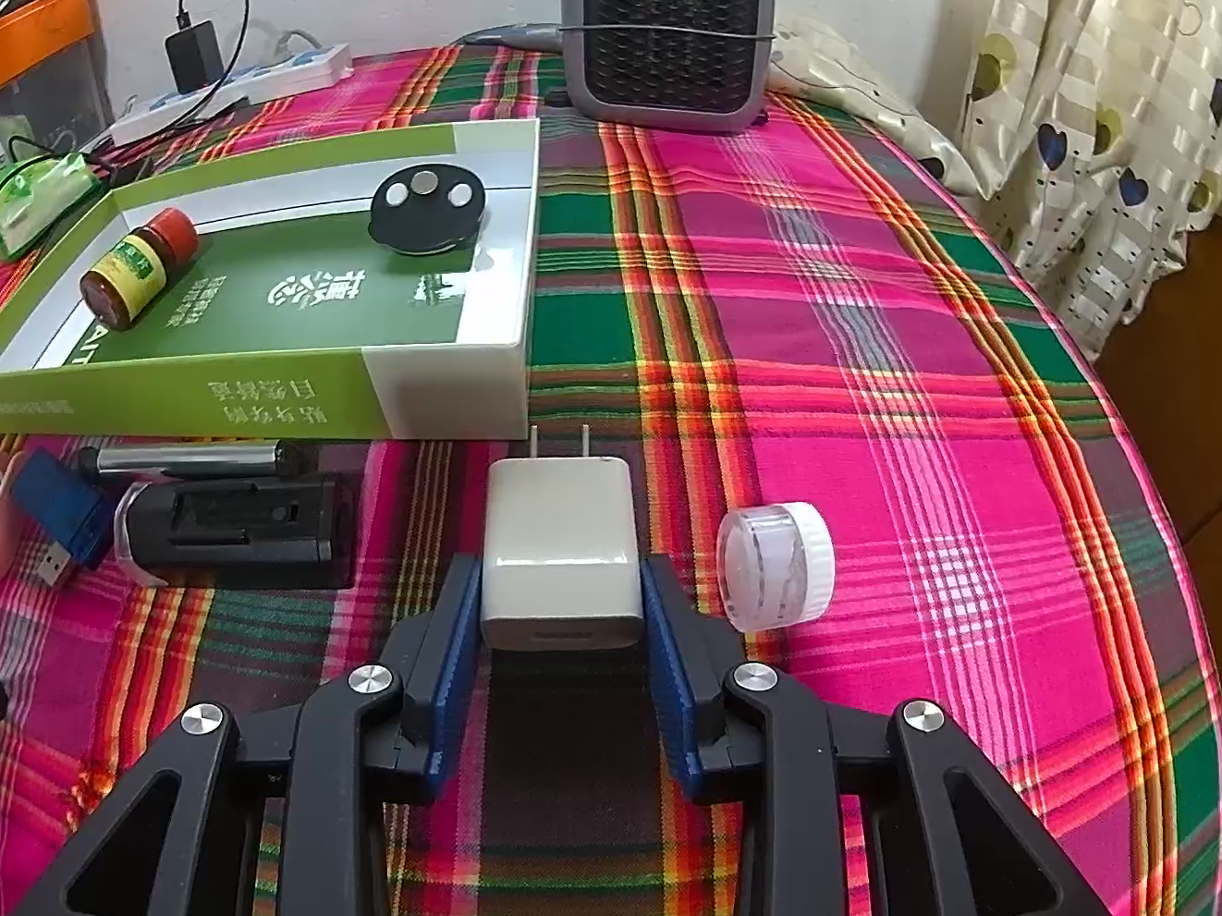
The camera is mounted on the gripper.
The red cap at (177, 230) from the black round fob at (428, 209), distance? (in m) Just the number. 0.118
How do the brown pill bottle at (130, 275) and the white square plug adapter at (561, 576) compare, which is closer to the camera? white square plug adapter
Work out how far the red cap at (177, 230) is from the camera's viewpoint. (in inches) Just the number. 7.9
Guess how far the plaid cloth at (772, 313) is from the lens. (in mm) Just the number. 188
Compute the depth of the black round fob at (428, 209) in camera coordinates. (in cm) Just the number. 20.6
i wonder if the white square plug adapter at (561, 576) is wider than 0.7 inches yes
